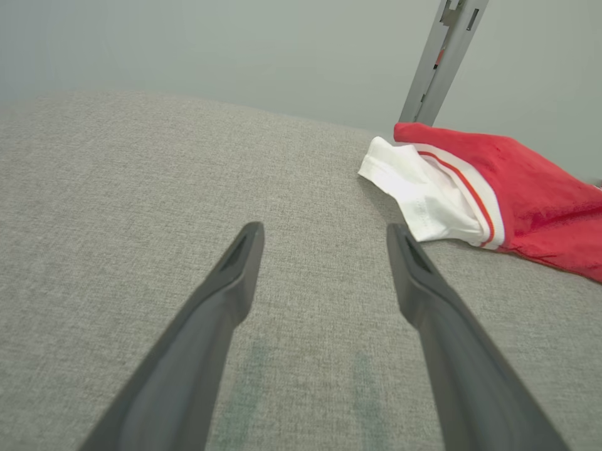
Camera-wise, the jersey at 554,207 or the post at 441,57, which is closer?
The jersey

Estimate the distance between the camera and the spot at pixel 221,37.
About 55.3 centimeters

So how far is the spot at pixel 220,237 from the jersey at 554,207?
About 22.7 centimeters

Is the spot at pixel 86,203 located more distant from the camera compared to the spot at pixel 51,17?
No

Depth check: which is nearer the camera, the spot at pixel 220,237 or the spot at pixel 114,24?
The spot at pixel 220,237

